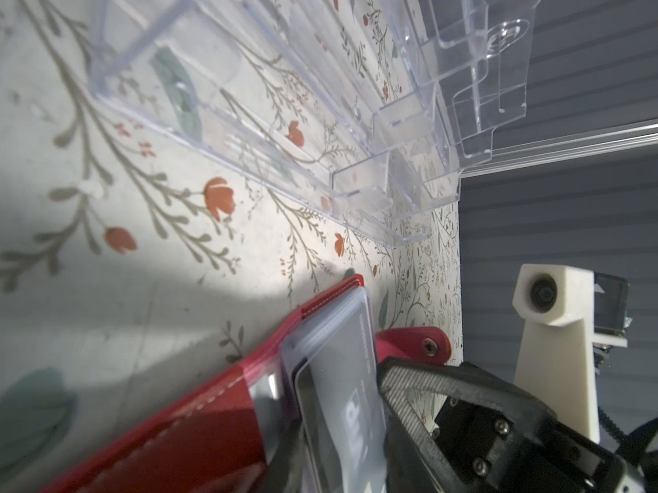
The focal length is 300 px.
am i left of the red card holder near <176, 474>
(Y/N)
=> N
